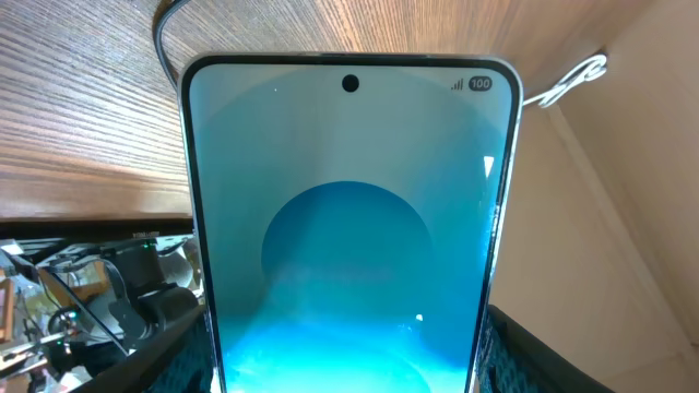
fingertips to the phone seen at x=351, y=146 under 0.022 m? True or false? false
